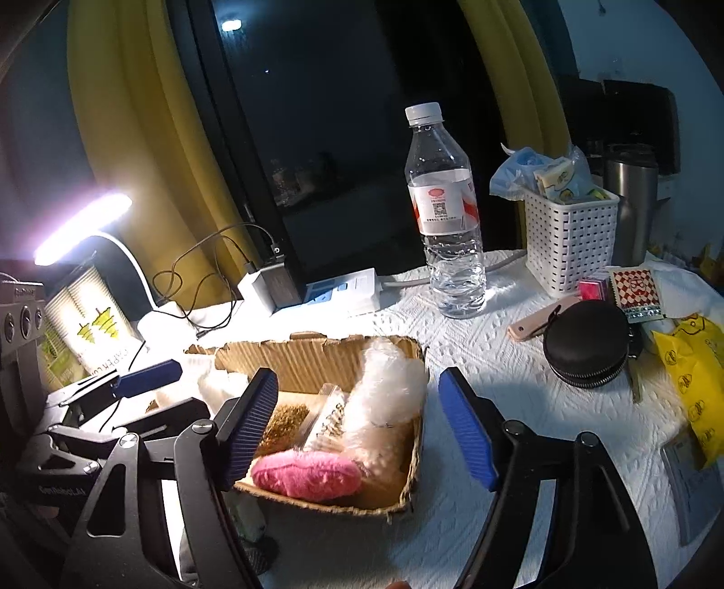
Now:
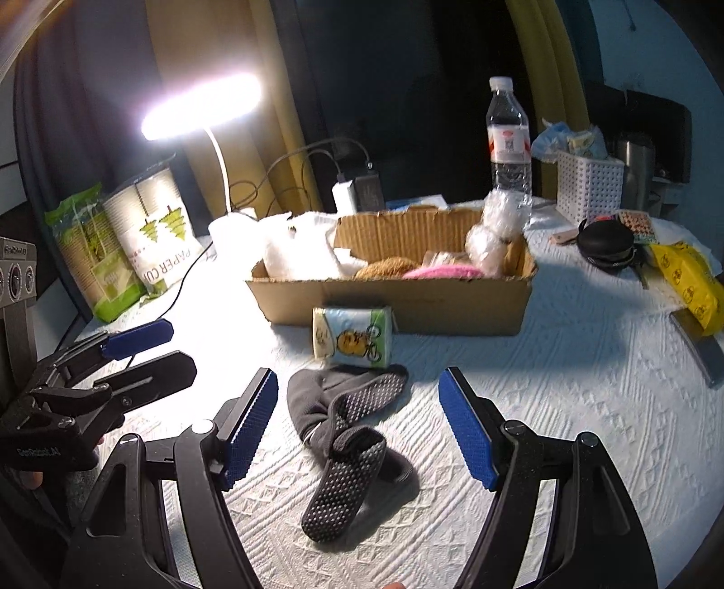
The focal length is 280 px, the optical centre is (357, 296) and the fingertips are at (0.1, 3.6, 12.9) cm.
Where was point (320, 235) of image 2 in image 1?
[194, 382]
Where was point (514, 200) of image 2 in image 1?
[397, 365]
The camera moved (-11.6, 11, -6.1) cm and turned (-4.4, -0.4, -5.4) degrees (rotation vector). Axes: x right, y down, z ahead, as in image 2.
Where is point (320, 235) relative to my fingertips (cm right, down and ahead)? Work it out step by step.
In image 1: (194, 382)
Lens distortion: too large to triangulate
Estimated depth ≈ 28.4 cm
Right of the camera ≈ -3.9 cm
Down from the camera ≈ -6.3 cm
From the fingertips = (right, down, depth) - fingertips = (-3.9, -6.3, 28.4) - (0.1, 3.6, 12.9) = (-4.0, -9.9, 15.5) cm
Between the fingers? no
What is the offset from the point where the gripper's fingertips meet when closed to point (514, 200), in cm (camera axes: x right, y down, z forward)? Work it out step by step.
In image 1: (397, 365)
Lens distortion: too large to triangulate
Estimated depth ≈ 20.3 cm
Right of the camera ≈ 13.5 cm
Down from the camera ≈ -8.3 cm
From the fingertips = (right, down, depth) - fingertips = (13.5, -8.3, 20.3) - (0.1, 3.6, 12.9) = (13.4, -11.9, 7.4) cm
Between the fingers? no
